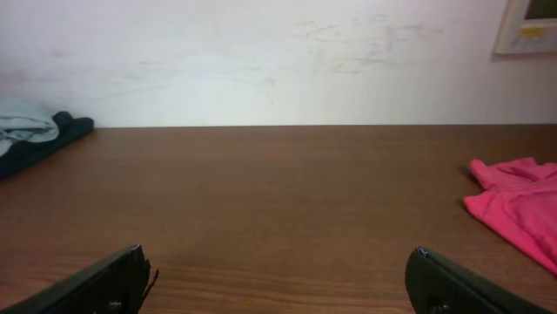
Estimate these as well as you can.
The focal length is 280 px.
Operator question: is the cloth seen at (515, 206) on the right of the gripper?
Yes
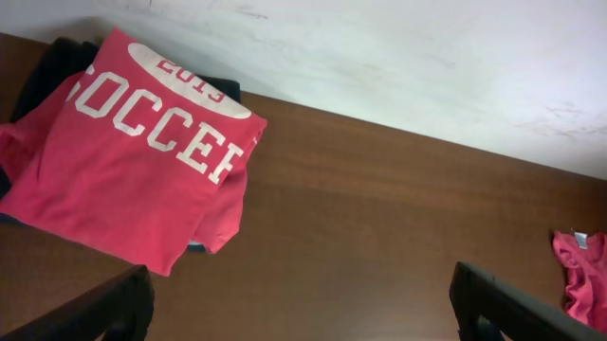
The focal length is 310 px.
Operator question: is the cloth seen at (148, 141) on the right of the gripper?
No
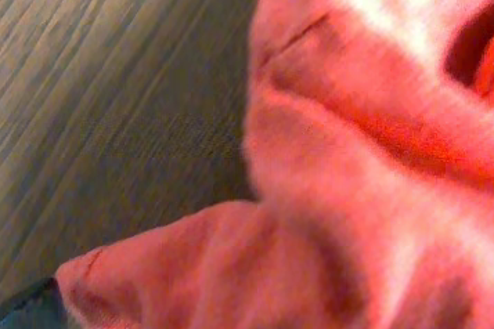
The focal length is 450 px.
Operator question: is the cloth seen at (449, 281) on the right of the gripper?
Yes
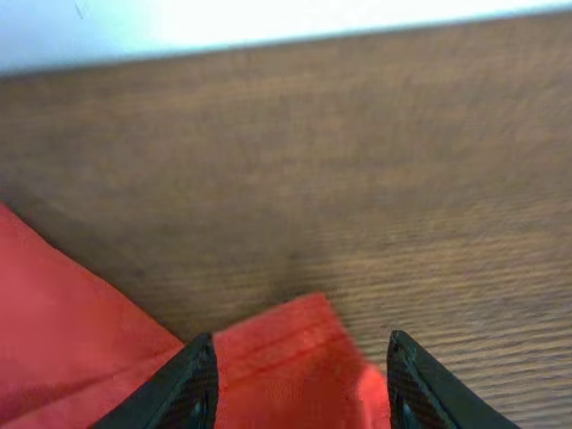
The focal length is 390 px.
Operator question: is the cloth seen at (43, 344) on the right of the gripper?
No
